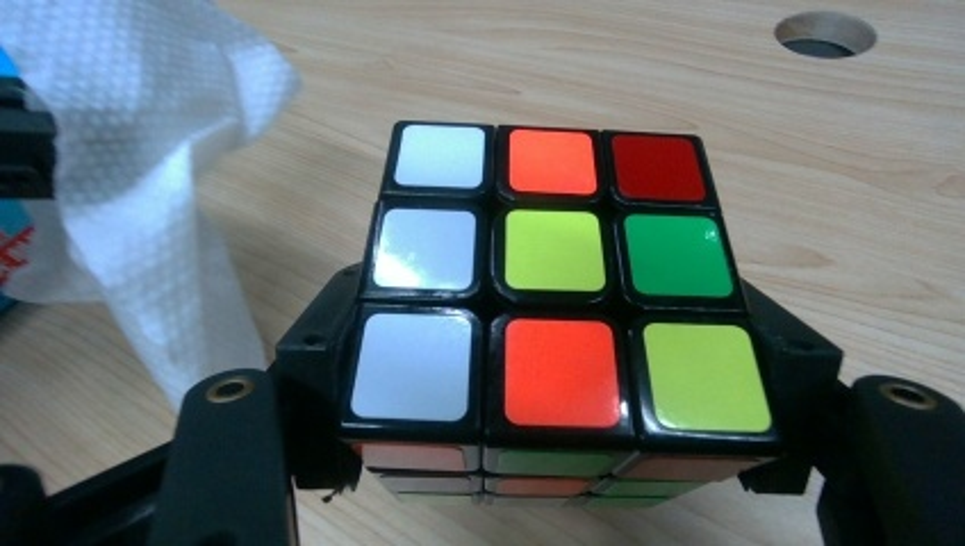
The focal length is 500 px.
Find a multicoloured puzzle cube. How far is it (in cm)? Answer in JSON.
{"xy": [547, 283], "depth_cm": 6.3}
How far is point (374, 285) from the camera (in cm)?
6.4
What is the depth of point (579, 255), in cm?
6.6
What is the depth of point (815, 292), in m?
0.18
